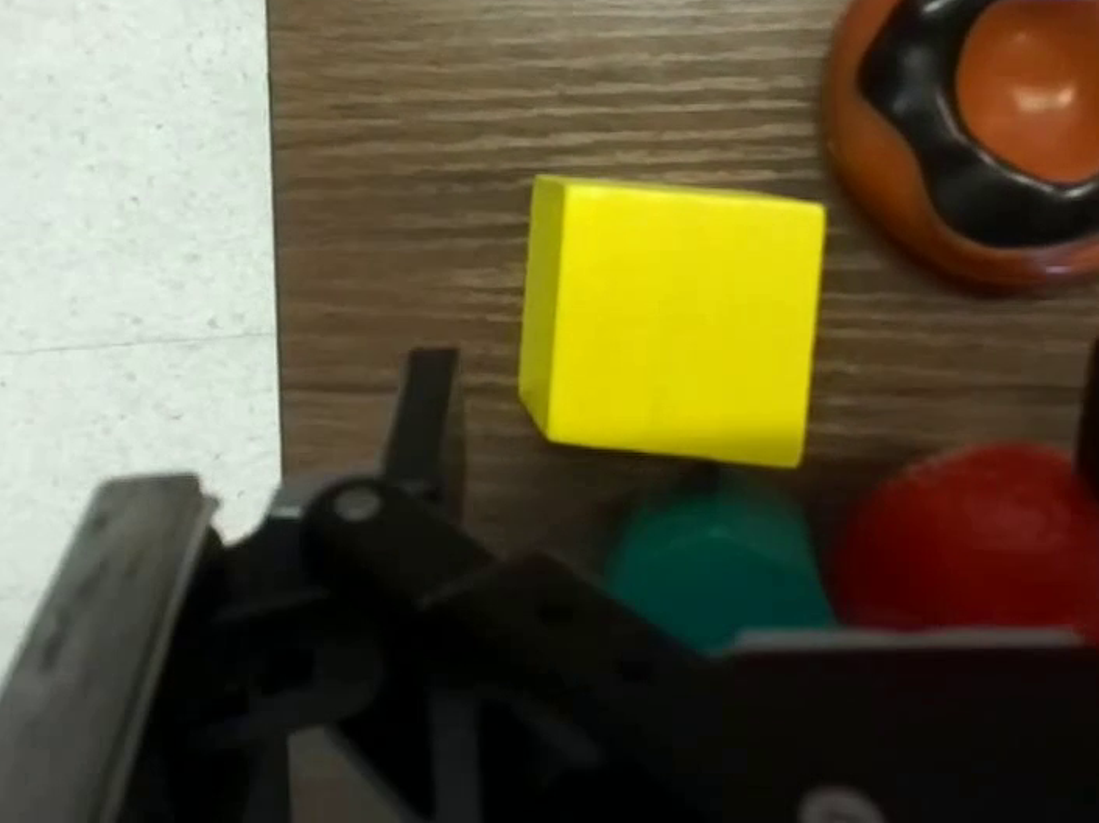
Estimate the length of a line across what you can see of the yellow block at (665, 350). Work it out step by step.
Physical span ~ 4.0 cm
Edges: (656, 453), (680, 188)
Span in the image = sqrt((680 - 656)**2 + (453 - 188)**2) = 266 px
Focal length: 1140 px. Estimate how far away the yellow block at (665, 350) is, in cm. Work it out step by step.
Distance from the camera = focal length * physical span / span in the image = 1140 * 4.0 / 266 = 17.1 cm
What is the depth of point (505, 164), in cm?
19.9
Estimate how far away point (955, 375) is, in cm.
19.1
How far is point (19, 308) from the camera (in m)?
0.967
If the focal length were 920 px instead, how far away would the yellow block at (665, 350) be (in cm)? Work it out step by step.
Distance from the camera = focal length * physical span / span in the image = 920 * 4.0 / 266 = 13.8 cm
